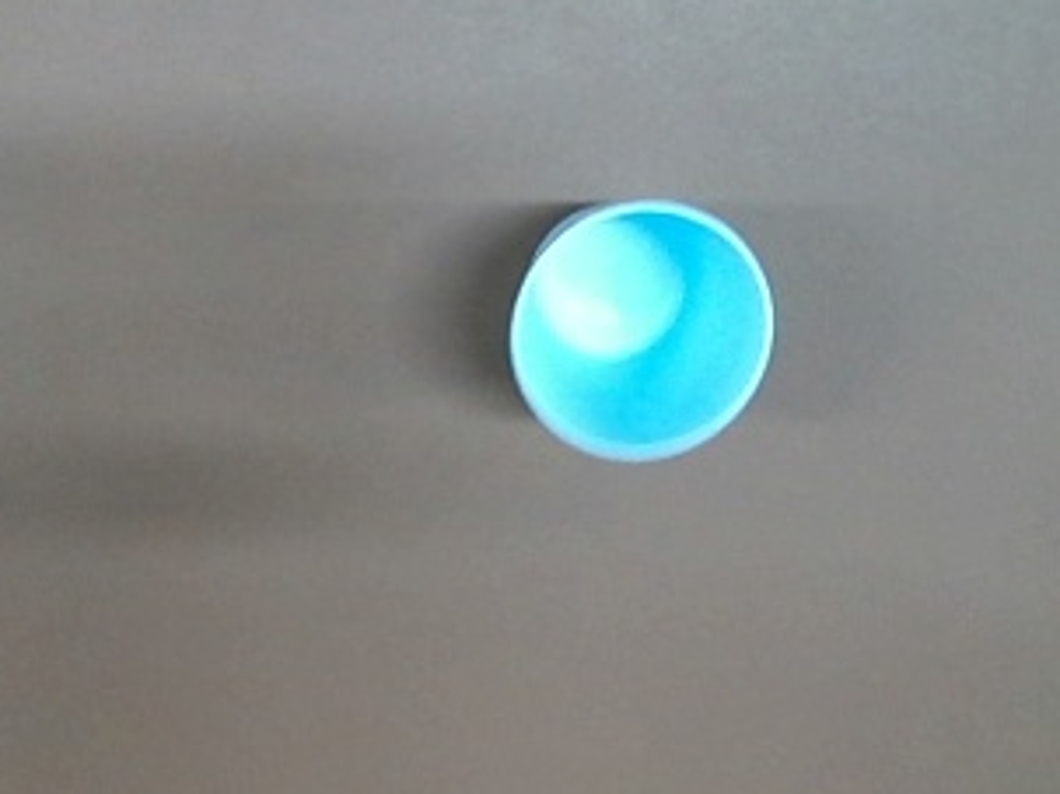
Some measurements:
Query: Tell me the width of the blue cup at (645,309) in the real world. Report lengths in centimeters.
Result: 8.5 cm
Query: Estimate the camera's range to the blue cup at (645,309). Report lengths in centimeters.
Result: 47.1 cm
